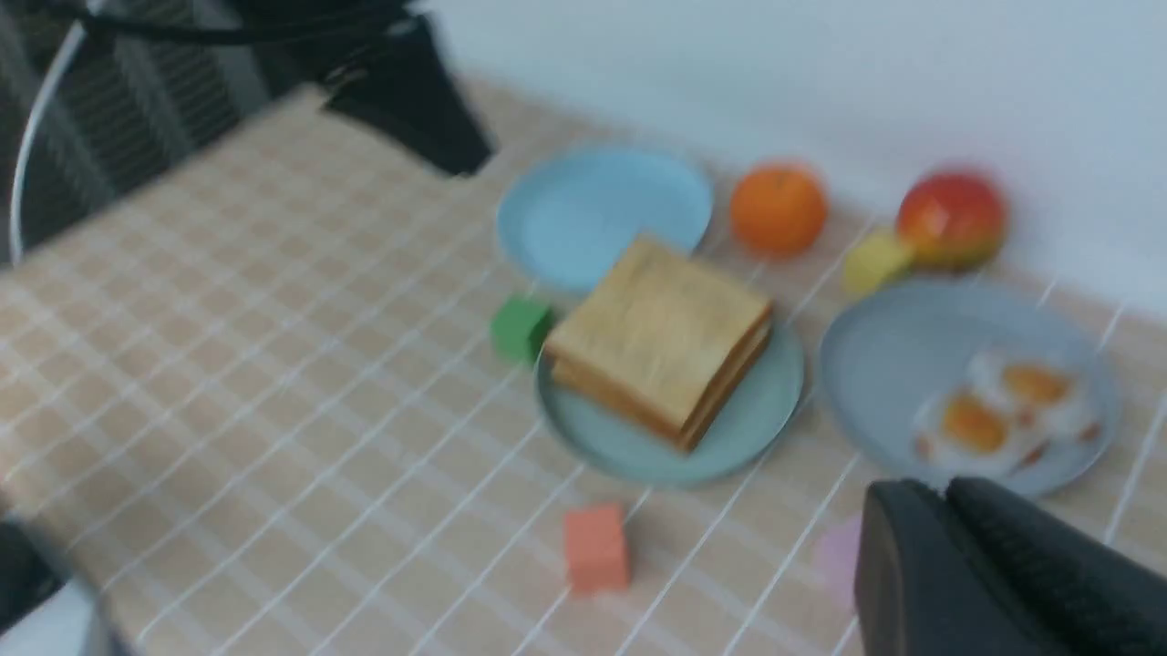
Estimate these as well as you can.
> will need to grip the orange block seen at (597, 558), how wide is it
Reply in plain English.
Width-wise, the orange block seen at (597, 558) comes in at 3.6 cm.
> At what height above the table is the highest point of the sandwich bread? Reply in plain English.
Measured up from the table, the highest point of the sandwich bread is at 6.2 cm.
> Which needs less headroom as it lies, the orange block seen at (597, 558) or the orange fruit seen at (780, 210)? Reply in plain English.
The one that's less tall is the orange block.
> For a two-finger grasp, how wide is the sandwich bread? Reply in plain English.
The sandwich bread is roughly 12.0 cm across.
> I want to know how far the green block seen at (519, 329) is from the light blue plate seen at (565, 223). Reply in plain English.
A straight line from the green block seen at (519, 329) to the light blue plate seen at (565, 223) would be 15.9 cm long.
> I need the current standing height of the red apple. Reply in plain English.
The red apple rises 7.5 cm from the table.
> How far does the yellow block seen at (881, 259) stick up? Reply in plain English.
The yellow block seen at (881, 259) stands 3.6 cm high.
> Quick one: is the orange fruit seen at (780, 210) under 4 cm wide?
No
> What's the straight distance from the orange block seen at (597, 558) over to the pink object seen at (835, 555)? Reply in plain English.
Taking depth into account, the orange block seen at (597, 558) and the pink object seen at (835, 555) are 13.2 cm apart.
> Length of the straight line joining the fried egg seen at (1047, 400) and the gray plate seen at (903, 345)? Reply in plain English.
A string stretched from the fried egg seen at (1047, 400) to the gray plate seen at (903, 345) would measure 9.8 cm.
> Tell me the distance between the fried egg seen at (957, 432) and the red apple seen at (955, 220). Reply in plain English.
The distance of the fried egg seen at (957, 432) from the red apple seen at (955, 220) is about 16.1 cm.
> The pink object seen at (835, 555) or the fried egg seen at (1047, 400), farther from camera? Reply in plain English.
Depth comparison of the pink object seen at (835, 555) and the fried egg seen at (1047, 400): the farther is the fried egg.
